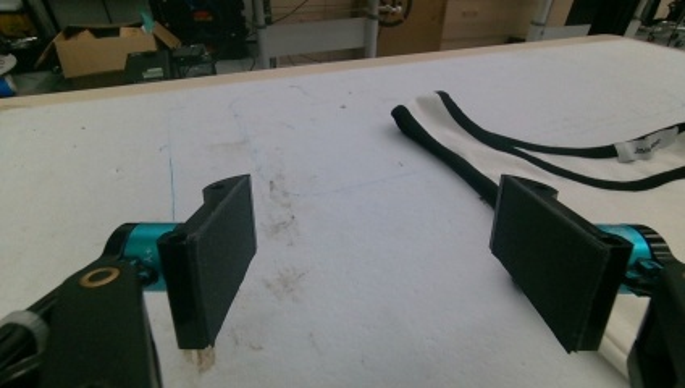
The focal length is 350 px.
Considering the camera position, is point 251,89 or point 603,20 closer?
point 251,89

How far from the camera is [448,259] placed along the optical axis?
0.566 ft

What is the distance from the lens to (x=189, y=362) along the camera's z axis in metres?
0.130

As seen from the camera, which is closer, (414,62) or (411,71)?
(411,71)

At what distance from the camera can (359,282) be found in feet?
0.528

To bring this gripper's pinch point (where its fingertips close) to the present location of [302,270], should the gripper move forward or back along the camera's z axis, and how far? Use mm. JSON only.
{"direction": "forward", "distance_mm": 52}

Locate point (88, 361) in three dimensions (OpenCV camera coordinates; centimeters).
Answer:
(-3.4, 2.2, 4.7)

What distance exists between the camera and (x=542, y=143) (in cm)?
26.8

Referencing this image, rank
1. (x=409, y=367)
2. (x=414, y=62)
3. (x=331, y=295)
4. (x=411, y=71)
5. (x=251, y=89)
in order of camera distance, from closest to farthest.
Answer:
1. (x=409, y=367)
2. (x=331, y=295)
3. (x=251, y=89)
4. (x=411, y=71)
5. (x=414, y=62)

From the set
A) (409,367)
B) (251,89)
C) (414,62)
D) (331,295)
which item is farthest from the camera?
(414,62)

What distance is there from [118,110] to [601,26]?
145.2 centimetres

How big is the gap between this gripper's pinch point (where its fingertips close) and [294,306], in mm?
62

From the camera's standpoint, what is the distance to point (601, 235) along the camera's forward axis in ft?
0.235

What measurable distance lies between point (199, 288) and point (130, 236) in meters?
0.022

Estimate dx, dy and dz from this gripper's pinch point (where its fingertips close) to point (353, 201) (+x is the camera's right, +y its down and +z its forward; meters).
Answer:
(-0.004, -0.003, 0.095)

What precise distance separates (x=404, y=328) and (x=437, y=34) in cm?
245.3

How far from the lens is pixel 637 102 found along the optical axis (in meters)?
0.338

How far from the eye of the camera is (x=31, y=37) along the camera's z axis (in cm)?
194.7

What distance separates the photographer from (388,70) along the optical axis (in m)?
0.397

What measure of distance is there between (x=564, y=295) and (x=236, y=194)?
8.2 cm

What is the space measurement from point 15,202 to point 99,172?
0.146ft

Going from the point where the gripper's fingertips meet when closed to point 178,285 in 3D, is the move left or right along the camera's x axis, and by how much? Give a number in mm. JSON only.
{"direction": "left", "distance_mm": 43}

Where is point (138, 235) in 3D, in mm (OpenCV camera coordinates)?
(-46, 9, 79)

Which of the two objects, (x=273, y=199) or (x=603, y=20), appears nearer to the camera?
(x=273, y=199)

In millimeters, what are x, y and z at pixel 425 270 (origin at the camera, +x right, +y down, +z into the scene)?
(39, 36, 167)

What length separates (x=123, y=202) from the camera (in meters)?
0.203

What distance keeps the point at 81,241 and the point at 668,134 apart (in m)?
0.404
